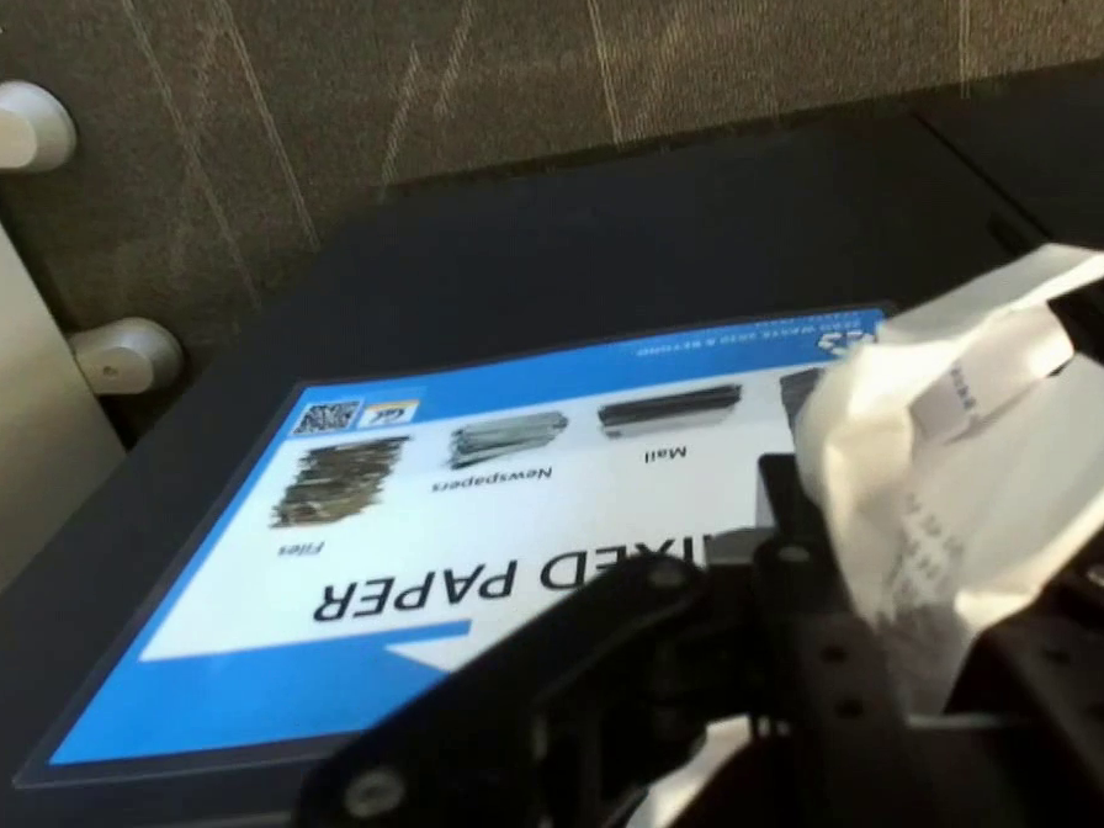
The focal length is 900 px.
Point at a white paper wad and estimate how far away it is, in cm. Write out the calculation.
Pixel: (976, 454)
Endpoints: (875, 339), (1088, 540)
Apparent span = sqrt((1088 - 875)^2 + (540 - 339)^2) = 293 px
True span ≈ 4.2 cm
Depth = focal length * true span / apparent span = 900 * 4.2 / 293 = 12.9 cm
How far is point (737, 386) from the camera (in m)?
0.39
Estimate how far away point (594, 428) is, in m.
0.38
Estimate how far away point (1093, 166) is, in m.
0.55
